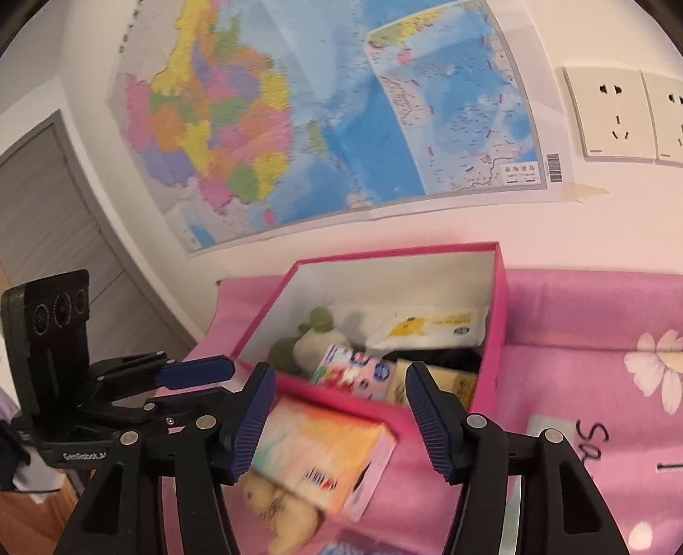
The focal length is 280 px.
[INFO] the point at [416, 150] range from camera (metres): 0.256
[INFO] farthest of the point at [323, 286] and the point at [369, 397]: point at [323, 286]
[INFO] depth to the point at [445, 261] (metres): 0.281
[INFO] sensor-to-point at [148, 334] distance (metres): 1.223
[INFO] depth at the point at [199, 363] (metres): 0.163
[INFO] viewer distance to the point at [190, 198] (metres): 0.558
